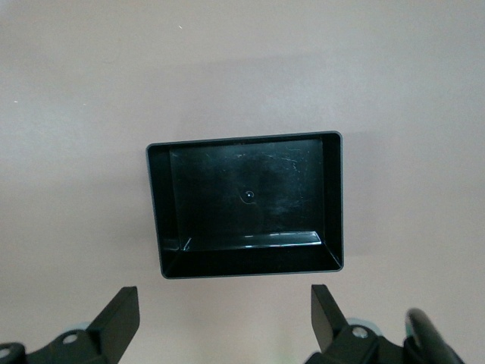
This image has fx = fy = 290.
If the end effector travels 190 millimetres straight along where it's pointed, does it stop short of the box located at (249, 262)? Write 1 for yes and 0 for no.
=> 1
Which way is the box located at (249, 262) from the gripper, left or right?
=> right
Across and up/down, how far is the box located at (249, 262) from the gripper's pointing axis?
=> right by 24 millimetres, down by 136 millimetres
